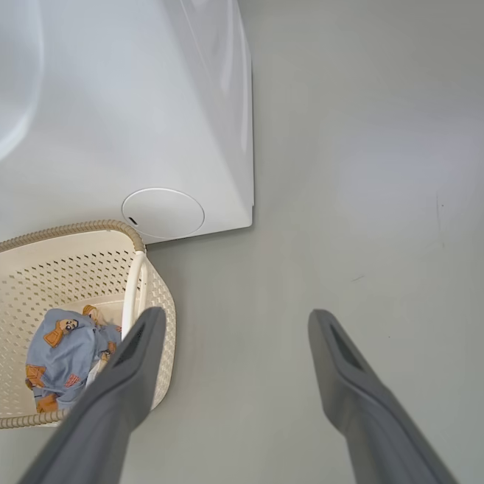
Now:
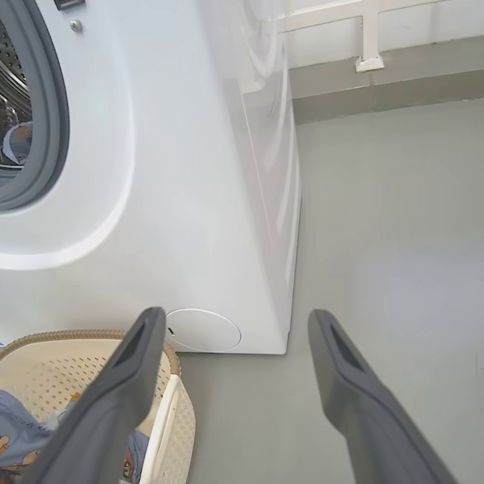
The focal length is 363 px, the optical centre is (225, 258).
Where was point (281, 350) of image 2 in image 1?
[247, 222]
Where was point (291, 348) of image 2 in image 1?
[257, 222]
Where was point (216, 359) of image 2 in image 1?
[183, 244]
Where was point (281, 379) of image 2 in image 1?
[250, 251]
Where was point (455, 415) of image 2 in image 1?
[417, 253]
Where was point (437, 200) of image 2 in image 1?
[396, 50]
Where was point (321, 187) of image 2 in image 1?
[274, 56]
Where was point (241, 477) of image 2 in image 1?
[222, 342]
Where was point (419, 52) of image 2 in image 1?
out of view
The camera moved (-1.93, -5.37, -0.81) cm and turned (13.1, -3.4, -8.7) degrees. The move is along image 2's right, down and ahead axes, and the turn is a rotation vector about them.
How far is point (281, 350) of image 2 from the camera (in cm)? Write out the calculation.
Same point in image 1: (247, 222)
Lens distortion: small
With the camera's turn undone = (247, 222) rotated by (-13.1, 3.4, 8.7) degrees = (268, 311)
Shift in y = 311 - 350 = -39 px
Pixels from centre = 311 - 258 = 53 px
Depth = (focal length × move down - pixels from centre × move ahead) / shift = (363 × (-5.37) - 53 × (-0.81)) / (-39) = (-1949.31 - (-42.93)) / (-39) = -1906.38 / (-39) = 48.9 cm
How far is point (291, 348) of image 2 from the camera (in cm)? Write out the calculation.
Same point in image 1: (257, 222)
Lens distortion: small
With the camera's turn undone = (257, 222) rotated by (-13.1, 3.4, 8.7) degrees = (278, 312)
Shift in y = 312 - 348 = -36 px
Pixels from centre = 312 - 258 = 54 px
Depth = (focal length × move down - pixels from centre × move ahead) / shift = (363 × (-5.37) - 54 × (-0.81)) / (-36) = (-1949.31 - (-43.74)) / (-36) = -1905.57 / (-36) = 52.9 cm
